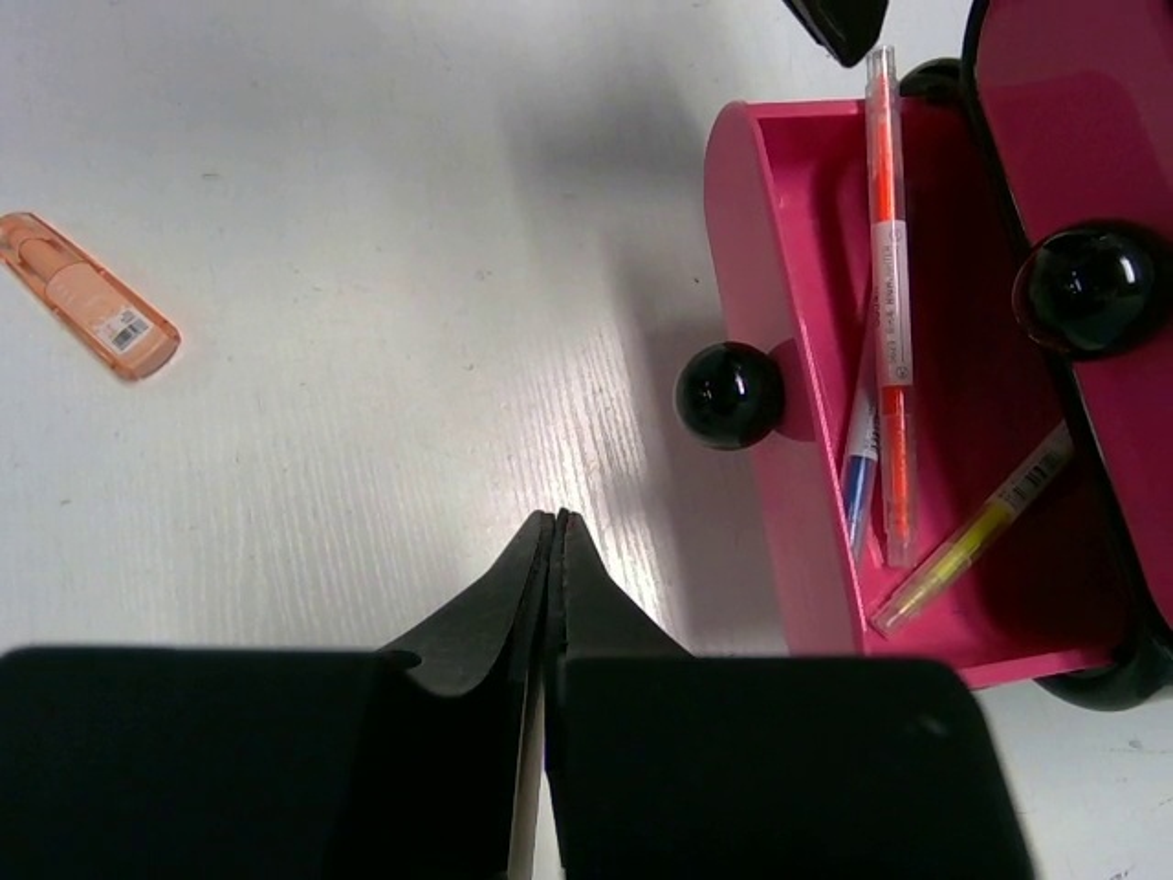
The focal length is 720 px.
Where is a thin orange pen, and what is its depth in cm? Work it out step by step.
Position in the image: (886, 160)
Edge pixels: (880, 48), (903, 567)
Size in pixels = sqrt((903 - 880)^2 + (567 - 48)^2) = 520 px
True size: about 15.2 cm
Distance = focal length * true size / size in pixels = 720 * 15.2 / 520 = 21.0 cm
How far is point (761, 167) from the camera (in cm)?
19.6
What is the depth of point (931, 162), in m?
0.217
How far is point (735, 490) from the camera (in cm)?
29.3
